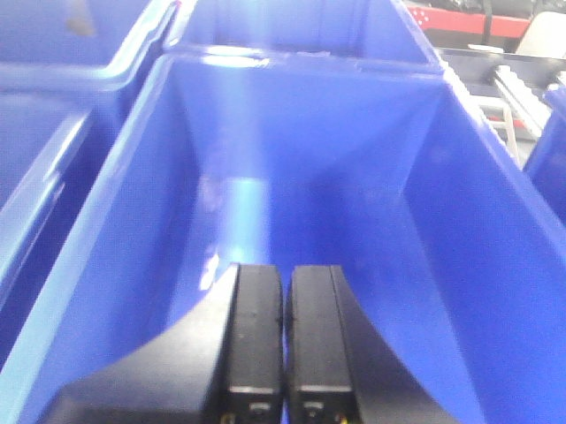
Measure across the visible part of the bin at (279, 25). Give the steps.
Physical size ≈ 34.2 cm
Edges: (177, 17), (425, 37)
Apparent size = √((425 - 177)² + (37 - 17)²) = 249 px
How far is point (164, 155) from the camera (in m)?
0.45
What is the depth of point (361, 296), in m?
0.47
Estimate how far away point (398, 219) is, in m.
0.56
